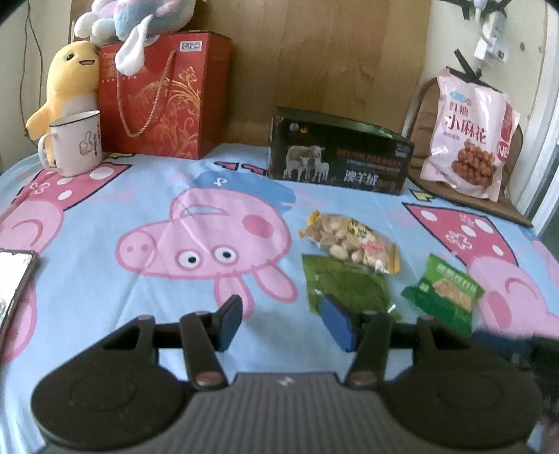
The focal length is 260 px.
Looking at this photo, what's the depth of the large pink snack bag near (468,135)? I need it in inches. 14.7 in
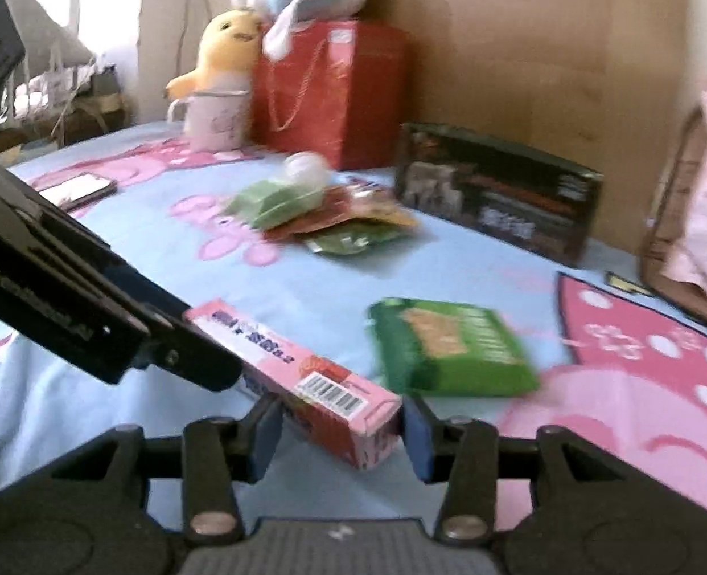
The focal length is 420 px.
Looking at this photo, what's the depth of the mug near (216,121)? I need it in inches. 20.9 in
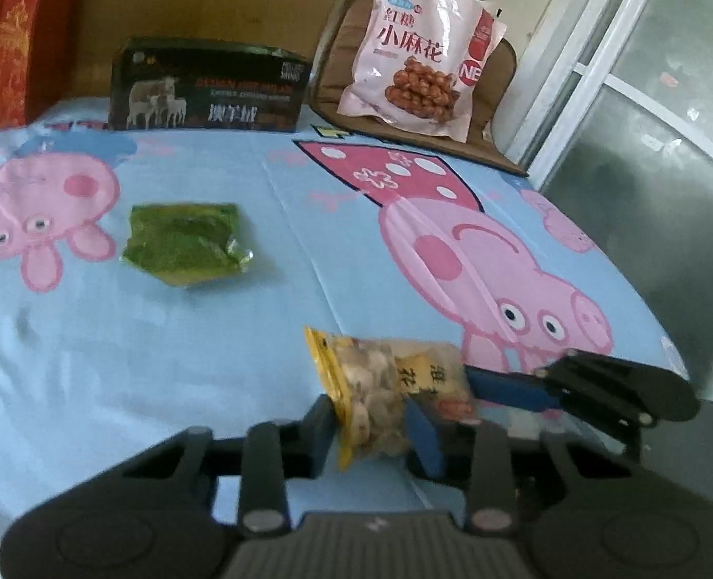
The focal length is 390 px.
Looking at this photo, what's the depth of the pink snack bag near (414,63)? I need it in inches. 18.1 in
